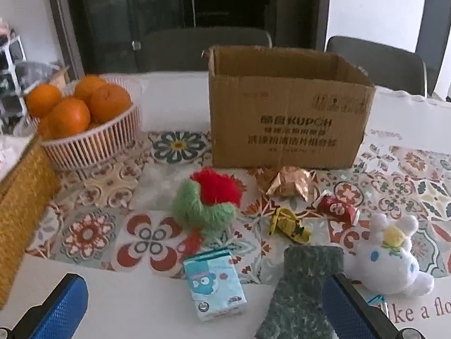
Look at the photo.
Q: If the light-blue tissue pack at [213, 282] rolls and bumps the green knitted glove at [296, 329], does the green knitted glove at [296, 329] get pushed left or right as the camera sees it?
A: right
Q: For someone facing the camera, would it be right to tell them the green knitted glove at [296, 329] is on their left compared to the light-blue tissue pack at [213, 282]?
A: yes
